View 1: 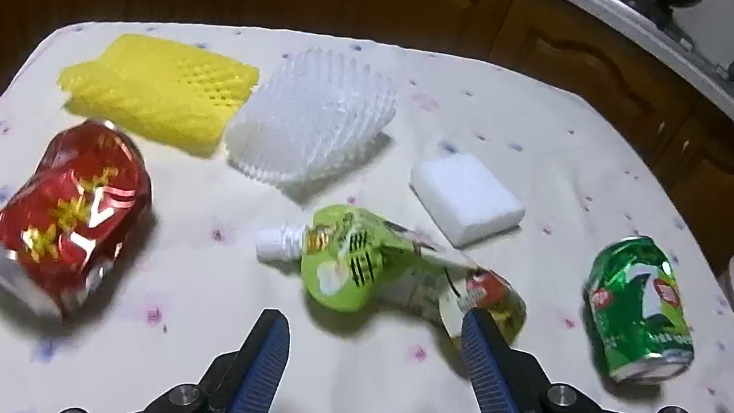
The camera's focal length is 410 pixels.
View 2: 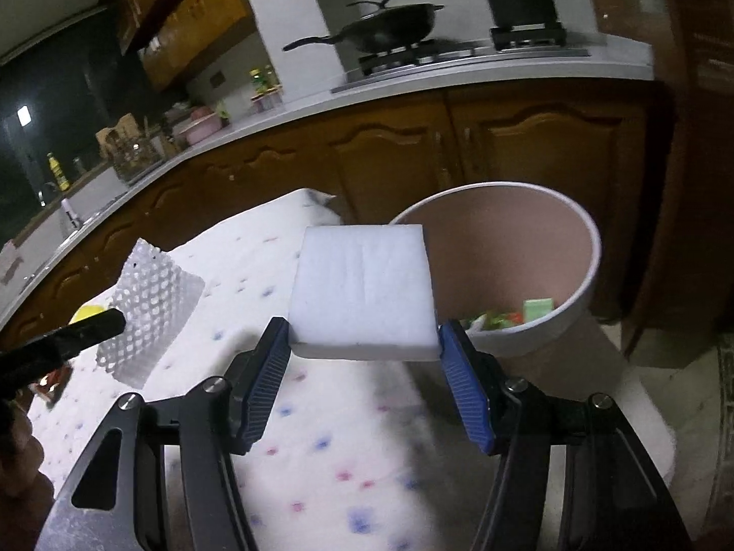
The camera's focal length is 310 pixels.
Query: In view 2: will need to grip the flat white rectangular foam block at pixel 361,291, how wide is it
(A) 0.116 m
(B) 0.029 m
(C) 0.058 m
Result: (C) 0.058 m
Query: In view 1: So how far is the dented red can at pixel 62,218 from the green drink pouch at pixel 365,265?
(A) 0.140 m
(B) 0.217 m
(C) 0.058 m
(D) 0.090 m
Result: (A) 0.140 m
